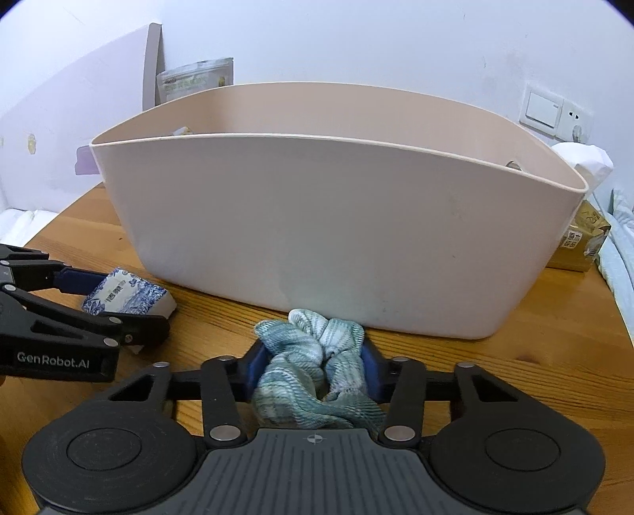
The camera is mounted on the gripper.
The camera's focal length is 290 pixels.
the spot at <225, 236> or the spot at <337, 219> nearer to camera
Answer in a sentence.
Answer: Depth-wise, of the spot at <225, 236> and the spot at <337, 219>, the nearer is the spot at <337, 219>.
Need depth of the beige bin seen at <317, 222> from the camera. A rough figure will do. Answer in a sentence.
Answer: From the viewpoint of this photo, the beige bin seen at <317, 222> is 0.12 m away.
Distance of the green scrunchie seen at <313, 369> from the lens? A rough figure will do. Answer in a sentence.
Answer: Looking through the camera, the green scrunchie seen at <313, 369> is about 0.12 m away.
